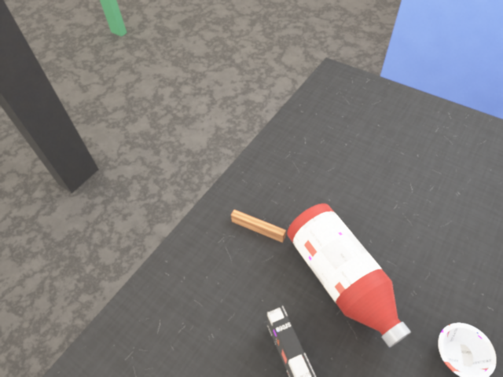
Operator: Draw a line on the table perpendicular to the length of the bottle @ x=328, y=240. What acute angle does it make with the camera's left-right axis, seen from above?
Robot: ~27°
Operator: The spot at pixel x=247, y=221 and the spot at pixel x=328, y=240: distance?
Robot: ~13.0 cm
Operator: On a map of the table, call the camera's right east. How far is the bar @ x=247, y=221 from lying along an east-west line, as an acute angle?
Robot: ~26°
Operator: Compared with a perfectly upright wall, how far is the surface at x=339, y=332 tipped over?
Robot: ~90°
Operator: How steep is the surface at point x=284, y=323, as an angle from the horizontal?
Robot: ~0°
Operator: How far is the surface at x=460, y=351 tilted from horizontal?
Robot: ~0°
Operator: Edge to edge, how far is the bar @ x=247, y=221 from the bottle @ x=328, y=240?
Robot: ~0.8 cm
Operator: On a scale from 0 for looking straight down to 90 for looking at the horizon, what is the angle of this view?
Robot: ~36°
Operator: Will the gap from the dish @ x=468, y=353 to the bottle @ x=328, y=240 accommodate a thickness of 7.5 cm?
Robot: no
